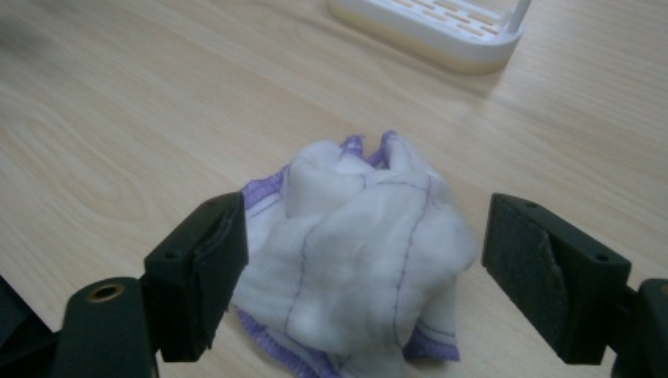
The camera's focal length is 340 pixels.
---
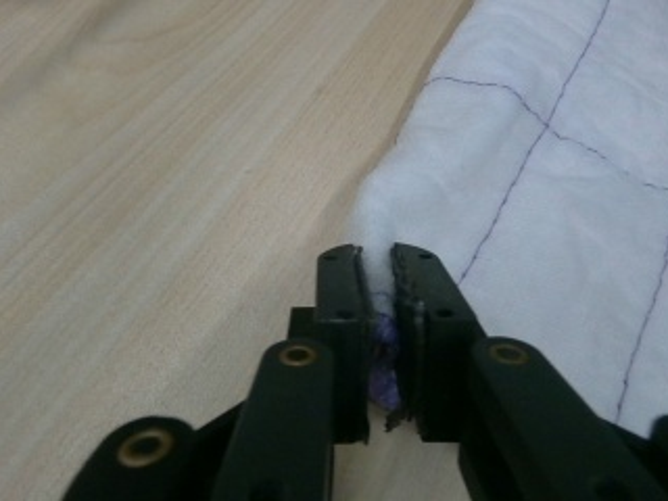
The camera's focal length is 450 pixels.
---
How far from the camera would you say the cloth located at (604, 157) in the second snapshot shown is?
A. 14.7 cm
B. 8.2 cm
A.
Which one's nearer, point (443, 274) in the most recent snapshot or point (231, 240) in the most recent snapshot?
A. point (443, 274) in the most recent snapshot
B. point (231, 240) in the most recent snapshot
A.
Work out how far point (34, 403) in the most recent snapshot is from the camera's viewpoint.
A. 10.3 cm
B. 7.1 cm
A.
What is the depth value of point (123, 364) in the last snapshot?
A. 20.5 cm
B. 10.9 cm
B.
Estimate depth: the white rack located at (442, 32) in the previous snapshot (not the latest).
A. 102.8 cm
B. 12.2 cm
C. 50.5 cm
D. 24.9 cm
D.
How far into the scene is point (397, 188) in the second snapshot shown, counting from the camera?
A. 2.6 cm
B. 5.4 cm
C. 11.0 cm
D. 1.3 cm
C.
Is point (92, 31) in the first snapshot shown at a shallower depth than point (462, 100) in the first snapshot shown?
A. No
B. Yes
A.
